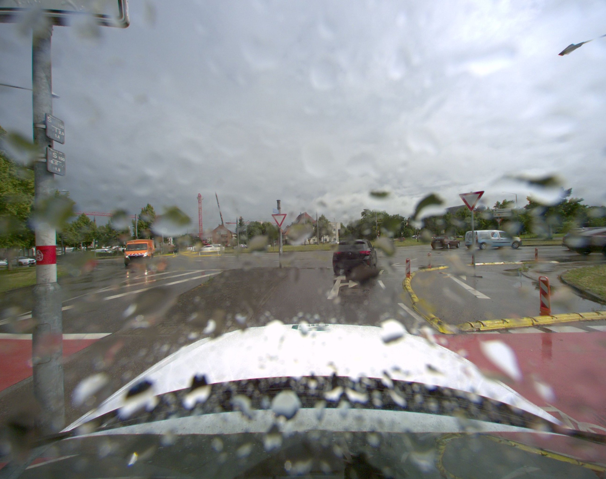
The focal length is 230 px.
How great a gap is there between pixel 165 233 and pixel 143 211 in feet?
29.3

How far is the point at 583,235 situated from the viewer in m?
13.3

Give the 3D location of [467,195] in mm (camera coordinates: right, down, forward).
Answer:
(6313, -1662, 8915)

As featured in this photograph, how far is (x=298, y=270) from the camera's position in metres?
12.1

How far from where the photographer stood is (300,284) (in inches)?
310

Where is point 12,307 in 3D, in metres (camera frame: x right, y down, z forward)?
(-2.21, 0.51, 1.70)

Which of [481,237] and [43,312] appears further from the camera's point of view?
[481,237]

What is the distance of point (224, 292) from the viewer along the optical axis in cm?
667

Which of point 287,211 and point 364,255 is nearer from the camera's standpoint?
point 364,255

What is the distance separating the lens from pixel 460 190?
9334 mm

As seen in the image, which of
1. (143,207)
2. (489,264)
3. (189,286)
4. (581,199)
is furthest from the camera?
(143,207)

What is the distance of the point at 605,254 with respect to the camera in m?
12.8

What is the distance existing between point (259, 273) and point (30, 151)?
8.79 meters

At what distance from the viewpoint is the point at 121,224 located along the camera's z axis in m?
69.1

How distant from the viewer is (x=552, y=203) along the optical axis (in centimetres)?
3948

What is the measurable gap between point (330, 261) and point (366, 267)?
1524mm

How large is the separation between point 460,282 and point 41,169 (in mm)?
9337

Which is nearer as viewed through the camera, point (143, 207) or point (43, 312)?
point (43, 312)

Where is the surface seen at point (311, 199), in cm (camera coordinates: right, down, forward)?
(25, -209, 1226)

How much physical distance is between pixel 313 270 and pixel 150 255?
19690 mm

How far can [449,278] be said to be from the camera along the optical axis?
8.12 metres

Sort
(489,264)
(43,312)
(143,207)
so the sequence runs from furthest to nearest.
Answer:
(143,207) → (489,264) → (43,312)

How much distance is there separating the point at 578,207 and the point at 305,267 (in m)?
53.1
